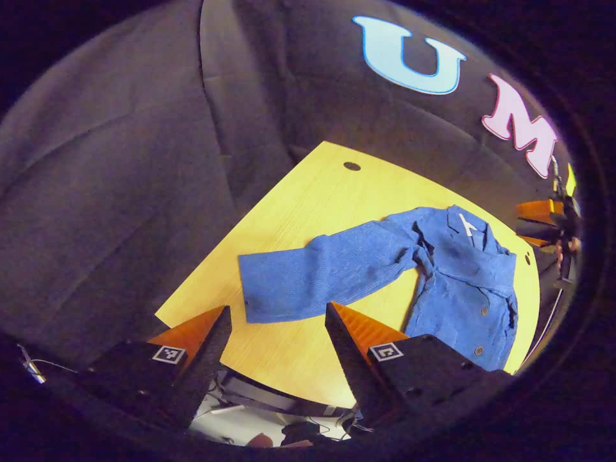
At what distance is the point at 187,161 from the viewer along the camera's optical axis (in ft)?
1.671

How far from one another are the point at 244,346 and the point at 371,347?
0.235 meters

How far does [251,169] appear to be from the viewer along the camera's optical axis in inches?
29.19

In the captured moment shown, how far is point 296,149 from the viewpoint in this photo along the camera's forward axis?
0.725 meters

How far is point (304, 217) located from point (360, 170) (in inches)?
11.09

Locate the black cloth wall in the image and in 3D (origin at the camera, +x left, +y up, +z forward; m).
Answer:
(120, 160), at (0.448, 0.208, 0.317)

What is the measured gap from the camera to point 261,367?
224 millimetres

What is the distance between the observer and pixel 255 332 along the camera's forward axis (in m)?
0.257

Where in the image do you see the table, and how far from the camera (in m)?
(314,199), 0.465 m

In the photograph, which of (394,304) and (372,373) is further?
(394,304)

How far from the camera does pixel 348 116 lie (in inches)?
21.27

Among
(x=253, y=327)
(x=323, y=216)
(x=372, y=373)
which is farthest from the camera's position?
(x=323, y=216)

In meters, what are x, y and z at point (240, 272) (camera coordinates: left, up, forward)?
(0.112, -0.079, 0.323)

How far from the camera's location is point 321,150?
2.036 feet

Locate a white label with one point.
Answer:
(466, 224)

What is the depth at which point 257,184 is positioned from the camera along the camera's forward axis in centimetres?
81.6

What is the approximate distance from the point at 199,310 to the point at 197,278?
0.065 m

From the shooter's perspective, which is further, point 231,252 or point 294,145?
point 294,145

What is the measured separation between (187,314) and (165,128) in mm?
529

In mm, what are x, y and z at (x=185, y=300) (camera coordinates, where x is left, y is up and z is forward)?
(195, -130, 271)

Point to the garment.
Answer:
(461, 289)
